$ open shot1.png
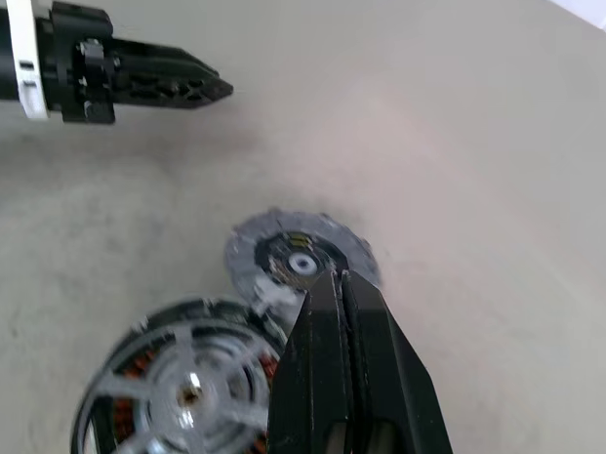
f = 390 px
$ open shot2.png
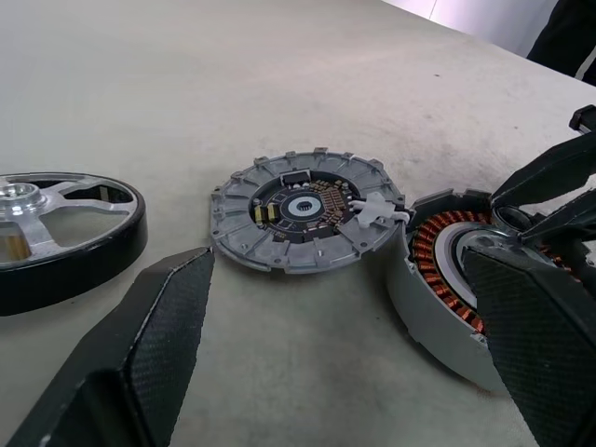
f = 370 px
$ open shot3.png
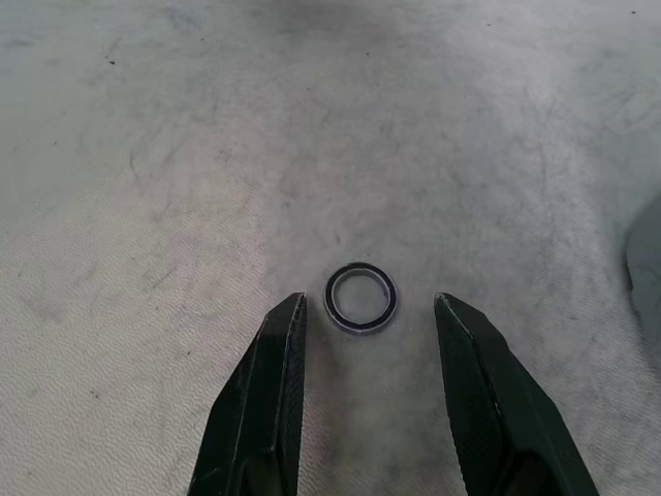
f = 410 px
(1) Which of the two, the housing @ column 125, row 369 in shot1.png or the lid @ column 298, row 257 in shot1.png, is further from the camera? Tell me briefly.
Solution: The more distant is the lid.
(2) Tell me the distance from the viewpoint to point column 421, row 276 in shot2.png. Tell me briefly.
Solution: Its depth is about 4.7 inches.
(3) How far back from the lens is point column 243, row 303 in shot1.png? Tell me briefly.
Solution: It's about 7.3 inches away.
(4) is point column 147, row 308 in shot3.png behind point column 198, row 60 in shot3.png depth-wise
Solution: nope
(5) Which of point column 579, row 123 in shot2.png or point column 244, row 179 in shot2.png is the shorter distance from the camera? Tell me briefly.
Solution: It looks like point column 244, row 179 in shot2.png is nearer.
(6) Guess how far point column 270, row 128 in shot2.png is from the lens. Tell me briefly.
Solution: Depth: 9.0 inches.
